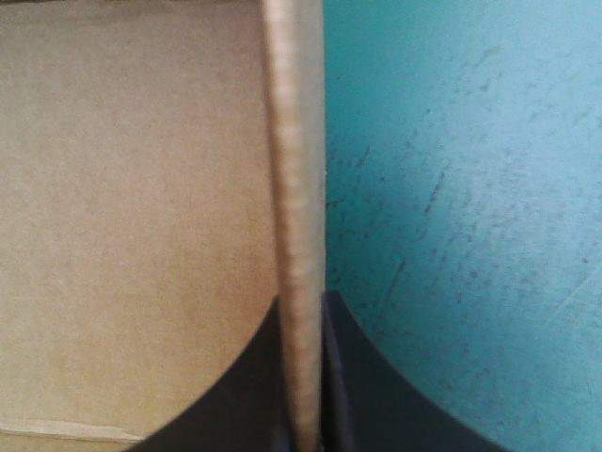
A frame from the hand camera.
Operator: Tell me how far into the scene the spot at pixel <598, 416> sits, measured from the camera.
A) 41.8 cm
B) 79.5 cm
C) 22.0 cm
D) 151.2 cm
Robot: C)
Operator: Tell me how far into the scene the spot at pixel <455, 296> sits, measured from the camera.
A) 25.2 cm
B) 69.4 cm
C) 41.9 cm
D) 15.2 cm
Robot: A)
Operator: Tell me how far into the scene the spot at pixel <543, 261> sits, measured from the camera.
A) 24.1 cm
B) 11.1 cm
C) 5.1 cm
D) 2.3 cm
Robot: A)
